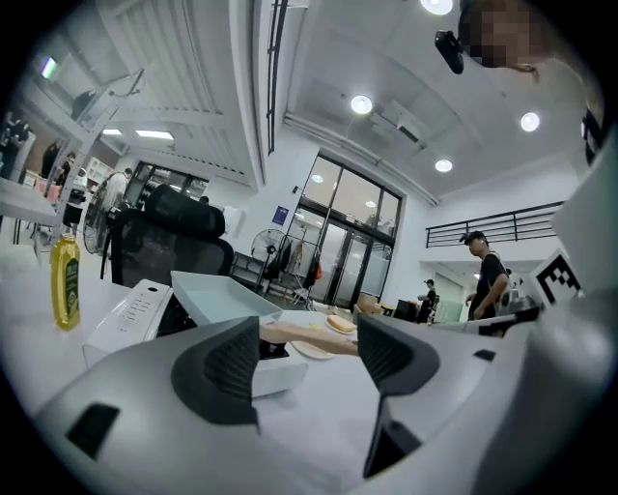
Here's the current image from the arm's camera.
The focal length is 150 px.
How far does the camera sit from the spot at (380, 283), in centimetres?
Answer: Approximately 437.6 centimetres.
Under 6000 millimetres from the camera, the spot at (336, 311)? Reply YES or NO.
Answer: YES
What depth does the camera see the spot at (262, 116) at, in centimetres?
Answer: 157.6 centimetres or so.
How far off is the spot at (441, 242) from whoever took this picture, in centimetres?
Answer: 389.5 centimetres or so.
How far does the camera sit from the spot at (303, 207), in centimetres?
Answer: The spot at (303, 207) sits about 386.7 centimetres away.
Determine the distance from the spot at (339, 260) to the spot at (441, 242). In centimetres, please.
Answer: It comes to 359.8 centimetres.
